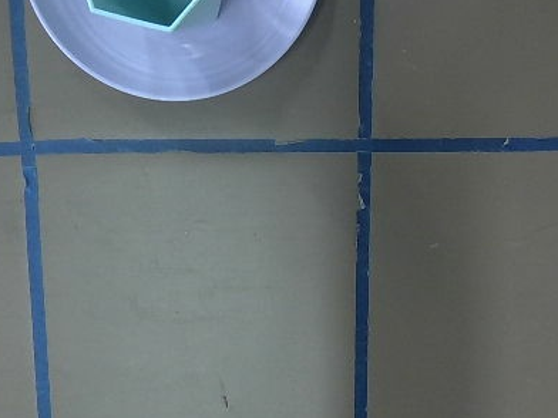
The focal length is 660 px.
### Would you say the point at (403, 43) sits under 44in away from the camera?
yes

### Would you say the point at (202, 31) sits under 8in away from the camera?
no

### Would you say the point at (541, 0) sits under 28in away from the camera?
yes

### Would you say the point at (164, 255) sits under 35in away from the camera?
yes

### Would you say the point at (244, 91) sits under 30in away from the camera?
yes

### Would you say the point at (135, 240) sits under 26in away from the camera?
yes

